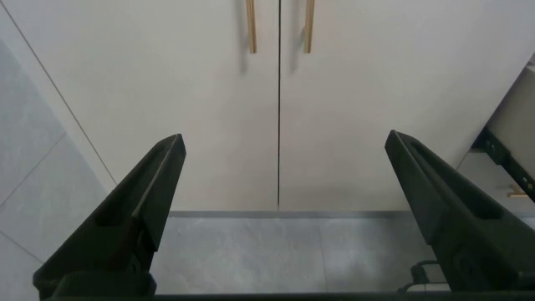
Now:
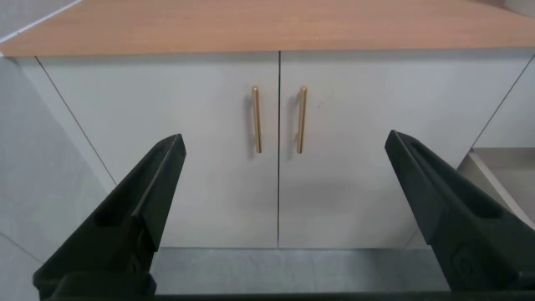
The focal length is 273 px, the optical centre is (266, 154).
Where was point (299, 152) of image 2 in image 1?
[307, 52]
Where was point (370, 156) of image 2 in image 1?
[397, 67]
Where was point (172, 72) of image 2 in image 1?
out of view
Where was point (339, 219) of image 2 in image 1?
[352, 168]
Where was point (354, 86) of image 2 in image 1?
out of view
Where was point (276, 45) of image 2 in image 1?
out of view
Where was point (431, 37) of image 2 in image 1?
out of view
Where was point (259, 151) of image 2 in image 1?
[253, 52]
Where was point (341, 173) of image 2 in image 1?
[358, 95]
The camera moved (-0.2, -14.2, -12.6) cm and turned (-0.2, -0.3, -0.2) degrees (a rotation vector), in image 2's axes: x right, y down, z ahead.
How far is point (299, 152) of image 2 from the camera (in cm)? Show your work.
In image 1: (307, 52)
Lens distortion: small
With the camera's turn undone = (307, 52) rotated by (0.2, 0.3, 0.2) degrees = (309, 51)
Parallax in y = 51 - 152 = -101 px
Pixels from centre = 51 - 154 = -103 px
Depth = (focal length × move down - pixels from centre × move ahead) / parallax = (273 × (-14.2) - (-103) × (-12.6)) / (-101) = (-3876.6 - 1297.8) / (-101) = -5174.4 / (-101) = 51.2 cm
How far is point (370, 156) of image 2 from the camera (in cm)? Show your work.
In image 1: (397, 67)
Lens distortion: small
With the camera's turn undone = (397, 67) rotated by (0.2, 0.3, 0.2) degrees = (399, 66)
Parallax in y = 66 - 156 = -90 px
Pixels from centre = 66 - 154 = -88 px
Depth = (focal length × move down - pixels from centre × move ahead) / parallax = (273 × (-14.2) - (-88) × (-12.6)) / (-90) = (-3876.6 - 1108.8) / (-90) = -4985.4 / (-90) = 55.4 cm
